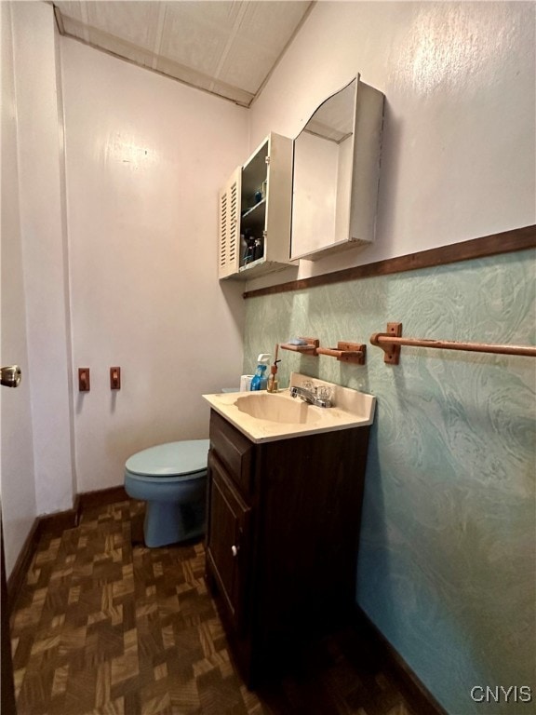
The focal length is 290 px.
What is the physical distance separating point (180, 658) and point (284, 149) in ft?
6.88

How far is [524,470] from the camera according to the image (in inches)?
25.3

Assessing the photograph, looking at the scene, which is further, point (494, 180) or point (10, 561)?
point (10, 561)

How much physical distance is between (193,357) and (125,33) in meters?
1.71

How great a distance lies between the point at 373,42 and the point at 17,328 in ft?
5.94

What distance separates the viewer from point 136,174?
1665mm

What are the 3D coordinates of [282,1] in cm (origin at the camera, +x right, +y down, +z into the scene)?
(6, -158, 127)

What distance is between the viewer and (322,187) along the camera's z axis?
1.25m

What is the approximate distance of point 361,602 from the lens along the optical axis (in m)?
1.09

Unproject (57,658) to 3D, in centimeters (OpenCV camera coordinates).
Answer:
(-70, 100, 95)

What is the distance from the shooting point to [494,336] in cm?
69

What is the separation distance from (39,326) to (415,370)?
1694 millimetres

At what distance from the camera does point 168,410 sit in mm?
1894

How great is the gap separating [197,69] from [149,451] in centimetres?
216

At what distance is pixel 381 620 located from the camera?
1.00m

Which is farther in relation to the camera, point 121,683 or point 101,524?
point 101,524

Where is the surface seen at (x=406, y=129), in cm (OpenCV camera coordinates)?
(44, -72, 91)

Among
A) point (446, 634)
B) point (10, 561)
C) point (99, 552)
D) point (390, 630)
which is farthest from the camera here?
point (99, 552)

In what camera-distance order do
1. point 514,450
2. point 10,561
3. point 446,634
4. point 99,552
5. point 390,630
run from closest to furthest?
point 514,450, point 446,634, point 390,630, point 10,561, point 99,552

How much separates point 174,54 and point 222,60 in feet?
0.84

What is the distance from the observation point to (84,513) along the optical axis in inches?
66.1

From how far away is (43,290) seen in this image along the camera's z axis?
1.42 meters

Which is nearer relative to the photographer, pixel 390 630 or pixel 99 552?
pixel 390 630
